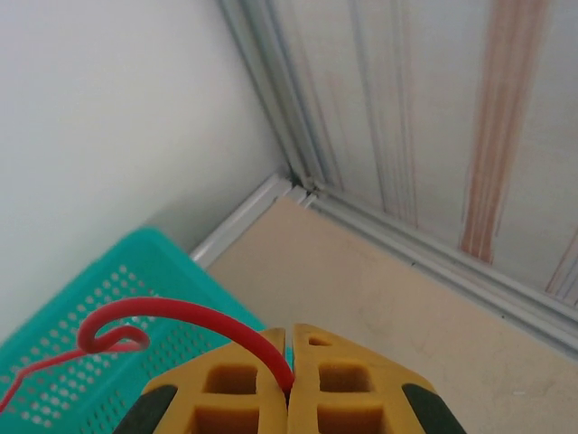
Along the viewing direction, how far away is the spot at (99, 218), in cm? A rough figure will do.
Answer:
Estimated at 41cm.
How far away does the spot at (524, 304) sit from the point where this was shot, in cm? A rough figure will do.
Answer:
I'd estimate 34cm.
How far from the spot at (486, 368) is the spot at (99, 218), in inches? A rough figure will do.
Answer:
Best guess: 16in.
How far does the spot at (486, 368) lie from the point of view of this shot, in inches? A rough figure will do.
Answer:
That's 11in.
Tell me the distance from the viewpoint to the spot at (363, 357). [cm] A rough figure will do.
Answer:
The camera is 7cm from the spot at (363, 357).
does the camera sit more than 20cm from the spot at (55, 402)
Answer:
yes
